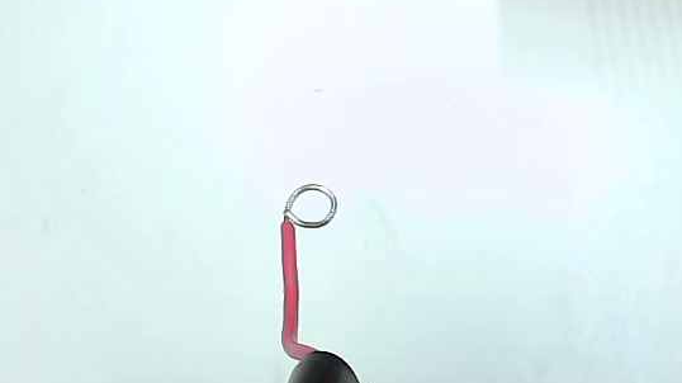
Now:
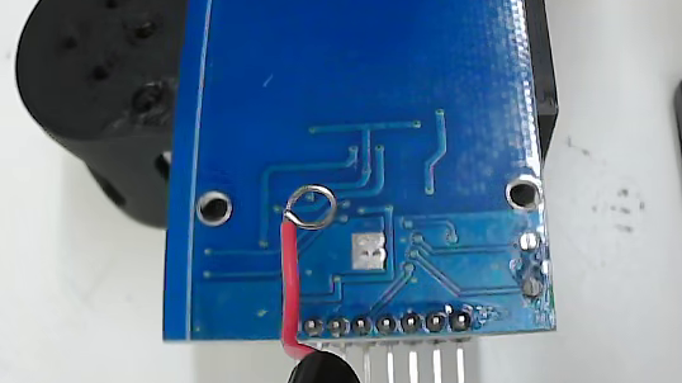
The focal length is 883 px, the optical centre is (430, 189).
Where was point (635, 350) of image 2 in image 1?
out of view
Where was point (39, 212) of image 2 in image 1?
out of view
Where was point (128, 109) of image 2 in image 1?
out of view
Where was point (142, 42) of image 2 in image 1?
out of view
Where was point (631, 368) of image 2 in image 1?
out of view
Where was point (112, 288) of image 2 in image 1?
out of view
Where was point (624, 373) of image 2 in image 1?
out of view
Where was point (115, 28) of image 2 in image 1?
out of view
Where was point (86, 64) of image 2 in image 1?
out of view
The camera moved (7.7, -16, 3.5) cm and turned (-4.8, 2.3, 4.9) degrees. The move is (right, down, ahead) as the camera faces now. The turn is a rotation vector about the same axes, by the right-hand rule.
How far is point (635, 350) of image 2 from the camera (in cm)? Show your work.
Same point in image 1: out of view, so can't triangulate
Estimated depth ~ 25.4 cm
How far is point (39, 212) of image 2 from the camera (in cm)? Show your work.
Same point in image 1: out of view, so can't triangulate
Estimated depth ~ 27.2 cm
